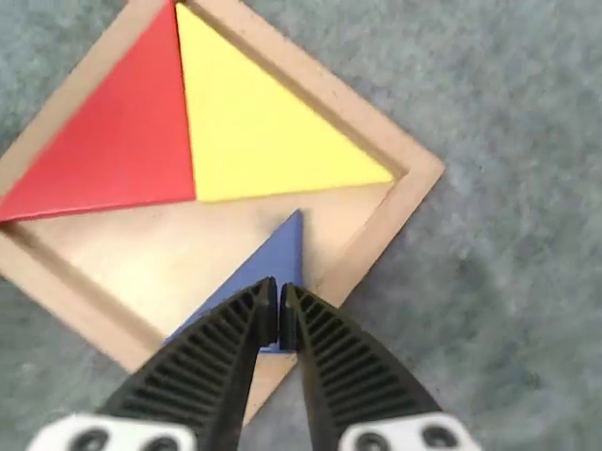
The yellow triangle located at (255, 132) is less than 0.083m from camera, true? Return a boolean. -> false
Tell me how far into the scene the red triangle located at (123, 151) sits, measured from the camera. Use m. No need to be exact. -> 0.15
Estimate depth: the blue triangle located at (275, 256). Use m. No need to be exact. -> 0.15
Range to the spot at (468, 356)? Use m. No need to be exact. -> 0.16
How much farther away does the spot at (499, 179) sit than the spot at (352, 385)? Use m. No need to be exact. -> 0.08
